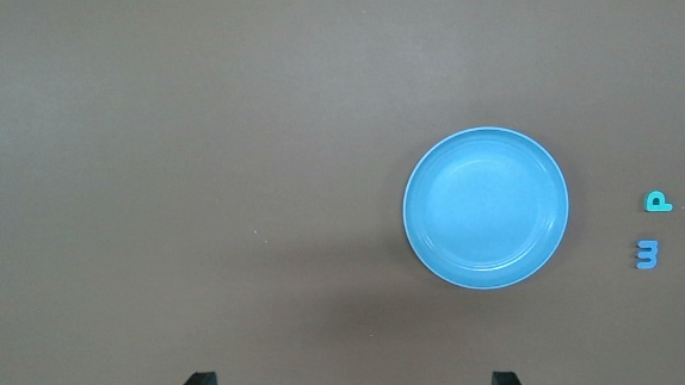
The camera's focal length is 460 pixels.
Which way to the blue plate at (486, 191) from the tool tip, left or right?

right

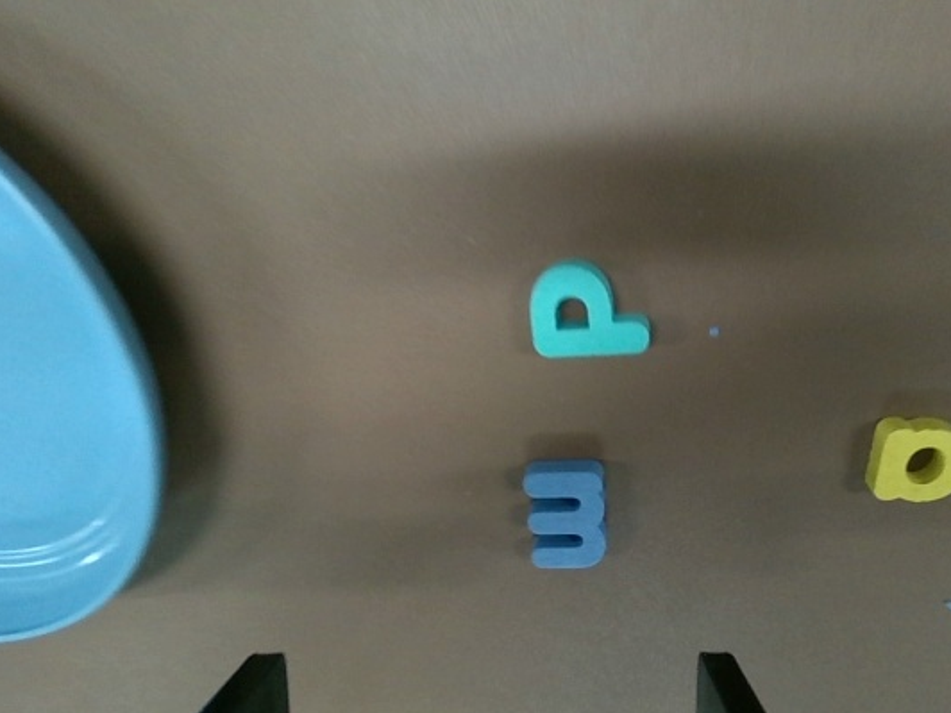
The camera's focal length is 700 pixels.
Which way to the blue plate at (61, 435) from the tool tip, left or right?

left

